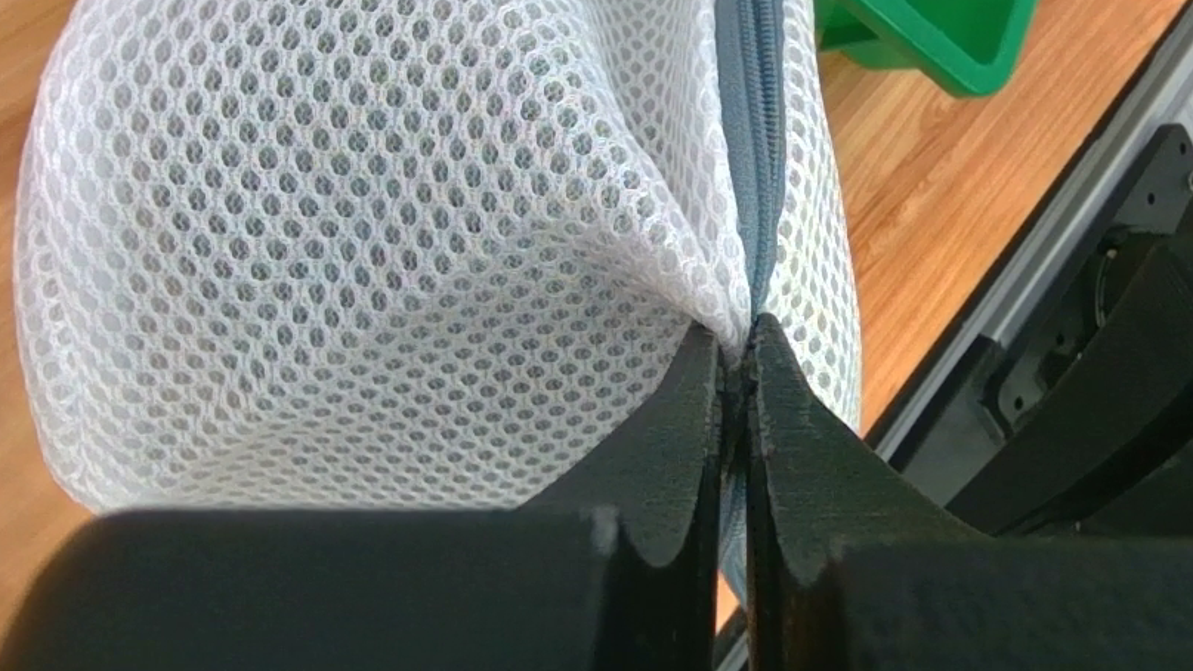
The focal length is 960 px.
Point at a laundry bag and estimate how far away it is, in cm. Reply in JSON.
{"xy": [405, 136], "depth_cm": 13.3}
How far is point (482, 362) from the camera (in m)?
0.145
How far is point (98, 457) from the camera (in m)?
0.151
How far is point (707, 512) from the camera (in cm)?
7.6
